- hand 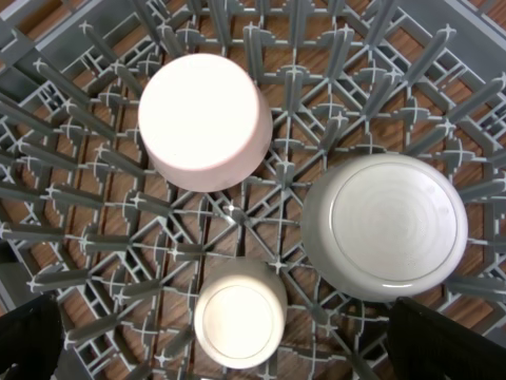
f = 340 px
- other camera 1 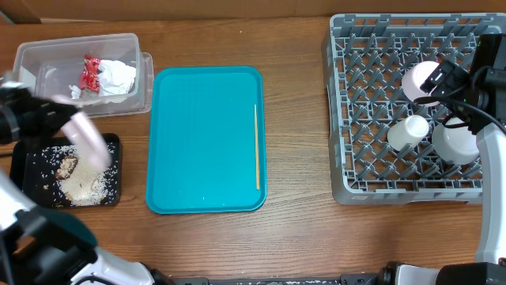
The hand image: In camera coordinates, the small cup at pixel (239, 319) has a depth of twenty-two centimetres.
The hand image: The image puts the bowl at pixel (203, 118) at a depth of twenty-seven centimetres.
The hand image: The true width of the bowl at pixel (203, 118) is ten centimetres.
